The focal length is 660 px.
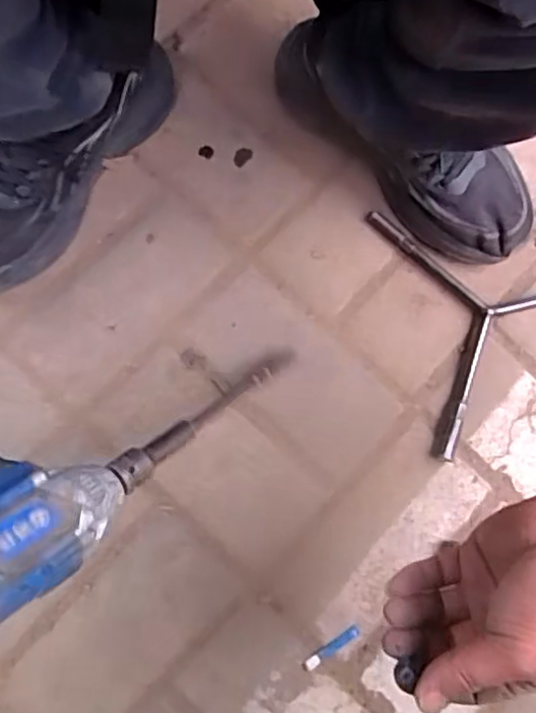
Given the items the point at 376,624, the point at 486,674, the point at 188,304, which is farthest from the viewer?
the point at 188,304

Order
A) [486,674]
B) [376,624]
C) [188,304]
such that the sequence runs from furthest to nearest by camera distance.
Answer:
[188,304]
[376,624]
[486,674]

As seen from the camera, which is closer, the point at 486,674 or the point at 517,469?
the point at 486,674

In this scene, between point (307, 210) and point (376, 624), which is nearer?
point (376, 624)

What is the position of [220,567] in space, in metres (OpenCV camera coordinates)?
(-0.037, 0.168, 0.527)

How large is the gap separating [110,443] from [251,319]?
6.17 inches

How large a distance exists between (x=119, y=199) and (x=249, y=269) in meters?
0.133

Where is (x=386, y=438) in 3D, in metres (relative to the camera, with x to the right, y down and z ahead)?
(0.100, 0.069, 0.553)

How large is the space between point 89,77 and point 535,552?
406mm

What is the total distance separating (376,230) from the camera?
23.11 inches

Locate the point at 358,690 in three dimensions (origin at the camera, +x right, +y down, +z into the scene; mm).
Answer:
(71, 258, 507)

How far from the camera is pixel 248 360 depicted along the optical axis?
1.859 feet

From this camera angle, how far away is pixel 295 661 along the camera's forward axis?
20.16 inches

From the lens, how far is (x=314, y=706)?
50.4 cm

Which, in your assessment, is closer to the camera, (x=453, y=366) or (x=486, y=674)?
(x=486, y=674)

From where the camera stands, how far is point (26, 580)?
0.343m

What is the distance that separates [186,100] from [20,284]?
0.224 meters

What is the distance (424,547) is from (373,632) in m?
0.078

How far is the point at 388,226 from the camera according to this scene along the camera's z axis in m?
0.586

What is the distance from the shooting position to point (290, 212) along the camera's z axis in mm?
594

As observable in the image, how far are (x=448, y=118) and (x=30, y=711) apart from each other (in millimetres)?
524

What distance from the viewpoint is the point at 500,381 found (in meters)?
0.564

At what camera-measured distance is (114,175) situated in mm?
598
